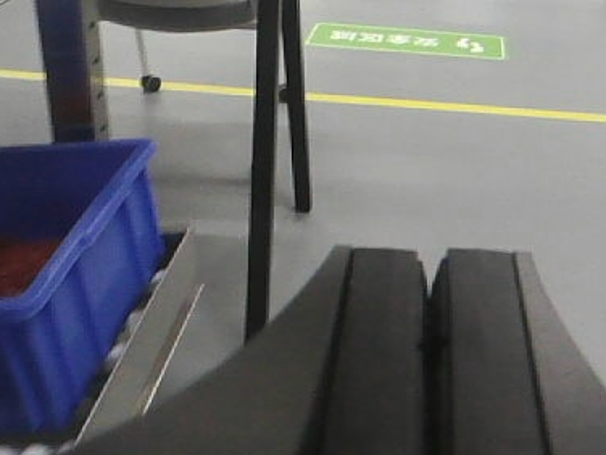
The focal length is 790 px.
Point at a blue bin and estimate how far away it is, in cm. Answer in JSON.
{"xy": [4, 362], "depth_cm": 83.1}
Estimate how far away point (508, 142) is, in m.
2.379
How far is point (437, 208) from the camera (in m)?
1.999
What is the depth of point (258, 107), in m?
1.390
